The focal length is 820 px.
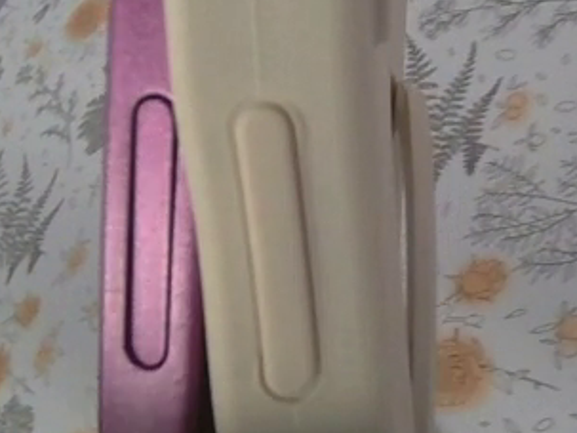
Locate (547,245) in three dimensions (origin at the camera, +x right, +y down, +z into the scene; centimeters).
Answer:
(10.3, 1.1, 31.6)

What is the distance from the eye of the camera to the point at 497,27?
37.7 cm

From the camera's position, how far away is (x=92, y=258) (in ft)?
1.583

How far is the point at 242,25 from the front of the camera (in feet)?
0.151

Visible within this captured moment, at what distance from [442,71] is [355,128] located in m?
0.353

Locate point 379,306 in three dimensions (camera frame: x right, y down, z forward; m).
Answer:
(0.006, 0.005, 0.049)

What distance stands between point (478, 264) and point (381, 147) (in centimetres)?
29.3

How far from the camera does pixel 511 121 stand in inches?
13.82

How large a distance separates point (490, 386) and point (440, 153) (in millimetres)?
111

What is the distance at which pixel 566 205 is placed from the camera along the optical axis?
1.044ft

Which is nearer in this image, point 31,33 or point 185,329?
point 185,329

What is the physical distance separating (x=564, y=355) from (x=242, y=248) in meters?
0.271

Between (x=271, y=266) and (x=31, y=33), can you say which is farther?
(x=31, y=33)

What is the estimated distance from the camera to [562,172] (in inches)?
12.82

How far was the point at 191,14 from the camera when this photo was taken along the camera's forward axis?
46mm

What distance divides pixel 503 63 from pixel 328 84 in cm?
34.0

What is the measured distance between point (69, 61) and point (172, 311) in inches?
22.22

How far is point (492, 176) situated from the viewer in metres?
0.346

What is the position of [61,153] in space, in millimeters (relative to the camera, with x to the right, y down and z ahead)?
(-143, -40, 545)

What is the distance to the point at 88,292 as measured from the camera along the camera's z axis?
471mm
